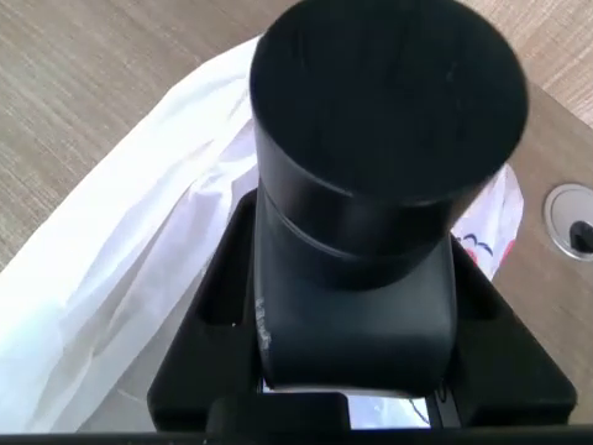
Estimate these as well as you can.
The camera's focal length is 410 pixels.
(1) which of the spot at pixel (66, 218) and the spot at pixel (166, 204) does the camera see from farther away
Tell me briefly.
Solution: The spot at pixel (166, 204) sits farther back.
